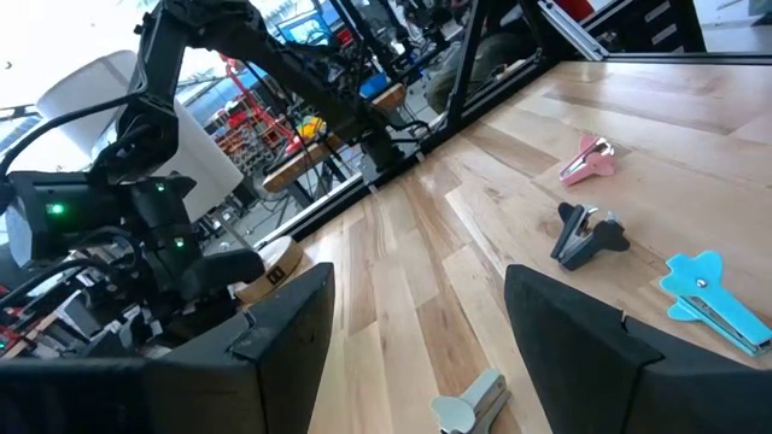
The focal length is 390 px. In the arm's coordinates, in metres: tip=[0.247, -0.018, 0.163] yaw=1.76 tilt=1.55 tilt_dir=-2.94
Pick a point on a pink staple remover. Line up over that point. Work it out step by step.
Pink staple remover: at (594, 162)
Going straight down, the gripper lands: below the picture
Error right in the picture ≈ 0.142 m
Error up in the picture ≈ 0.279 m
Picture right, in the arm's axes = (cos(yaw), sin(yaw)) = (cos(1.76), sin(1.76)) = (-0.188, 0.982)
Picture up, in the arm's axes = (-sin(yaw), cos(yaw)) = (-0.982, -0.188)
Move = error right × picture right + error up × picture up = 0.142 × (-0.188, 0.982) + 0.279 × (-0.982, -0.188) = (-0.301, 0.087) m
New position = tip + move = (0.247, -0.018) + (-0.301, 0.087) = (-0.054, 0.069) m
Length of the move = √((-0.301)² + 0.087²) = 0.313 m
Already lined up (within 0.02 m)? 0.313 ≥ 0.02, so no
